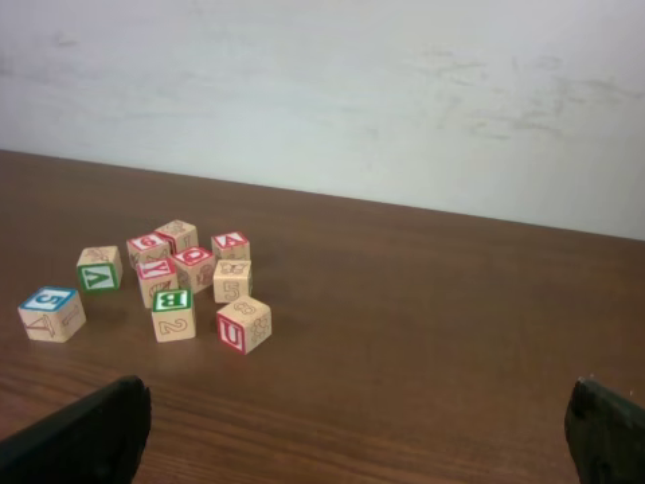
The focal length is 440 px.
what depth is the tan cube at x=245, y=330 at
Give it in inches. -> Close to 13.3 inches.
Please report the left/right offset of the tan cube at x=245, y=330 from the gripper. Give it in inches. -> Approximately 3.4 inches left.
